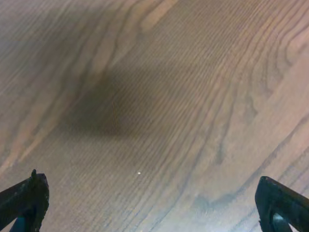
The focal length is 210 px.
Q: Between the bare wooden table at (205, 97) and the surface at (101, 217), what's closest to the camera?
A: The surface at (101, 217).
Q: From the surface at (30, 37), how far is the bare wooden table at (205, 97)?
A: 24.9 centimeters.
Q: Give the depth of the surface at (191, 122) relative to the camera.
A: 26.0 centimeters.
